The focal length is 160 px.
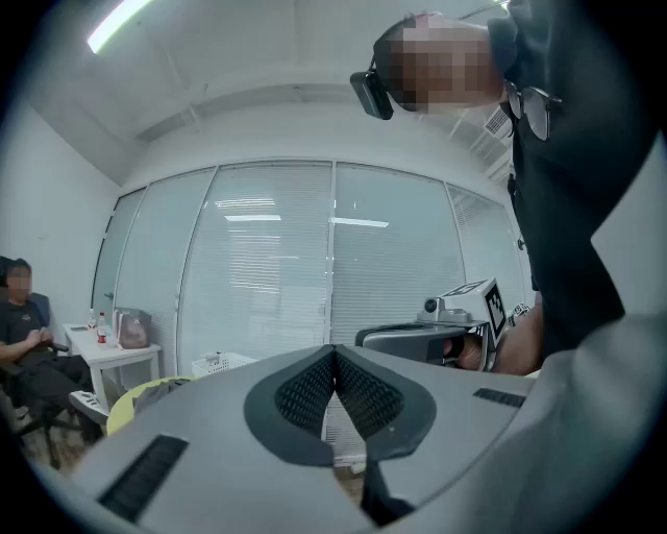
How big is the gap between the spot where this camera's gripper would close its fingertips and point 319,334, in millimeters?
881

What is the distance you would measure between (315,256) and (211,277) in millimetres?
746

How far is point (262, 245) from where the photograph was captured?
3.316ft

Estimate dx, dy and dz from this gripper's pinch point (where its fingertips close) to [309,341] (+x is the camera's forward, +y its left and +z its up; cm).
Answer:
(78.8, 15.1, -39.8)

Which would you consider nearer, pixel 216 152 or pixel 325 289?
pixel 325 289

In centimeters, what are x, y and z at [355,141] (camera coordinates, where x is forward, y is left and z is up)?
(130.2, -23.0, 124.5)

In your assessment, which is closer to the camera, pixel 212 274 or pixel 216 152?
pixel 212 274

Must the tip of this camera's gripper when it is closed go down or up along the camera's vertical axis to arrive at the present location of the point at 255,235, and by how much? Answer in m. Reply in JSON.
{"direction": "up", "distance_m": 0.278}

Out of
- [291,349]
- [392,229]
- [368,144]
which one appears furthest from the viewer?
[368,144]

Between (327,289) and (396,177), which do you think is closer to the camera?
(327,289)

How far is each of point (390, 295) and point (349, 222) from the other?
0.57 metres

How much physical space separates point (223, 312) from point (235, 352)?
0.27 m

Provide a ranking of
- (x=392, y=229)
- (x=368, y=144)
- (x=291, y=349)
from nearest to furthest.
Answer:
1. (x=291, y=349)
2. (x=392, y=229)
3. (x=368, y=144)

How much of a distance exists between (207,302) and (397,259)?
4.392 ft

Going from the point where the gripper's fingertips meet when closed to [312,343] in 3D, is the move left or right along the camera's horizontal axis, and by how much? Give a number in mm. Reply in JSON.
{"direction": "left", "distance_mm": 132}

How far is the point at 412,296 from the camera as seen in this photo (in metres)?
0.99

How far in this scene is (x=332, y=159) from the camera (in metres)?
1.21

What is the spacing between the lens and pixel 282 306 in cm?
93.4

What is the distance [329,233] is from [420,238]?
69.3 centimetres

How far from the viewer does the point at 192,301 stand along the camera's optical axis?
0.88m

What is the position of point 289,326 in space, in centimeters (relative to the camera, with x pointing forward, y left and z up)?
(90.9, 26.4, -36.5)

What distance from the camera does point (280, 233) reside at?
104.0 cm

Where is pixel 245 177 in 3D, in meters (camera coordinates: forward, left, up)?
(1.133, 0.739, 0.761)

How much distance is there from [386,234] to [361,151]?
87.1cm

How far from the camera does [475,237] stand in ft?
3.80

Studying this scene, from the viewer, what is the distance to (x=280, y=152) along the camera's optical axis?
3.957 feet

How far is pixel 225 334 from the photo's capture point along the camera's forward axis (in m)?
0.86
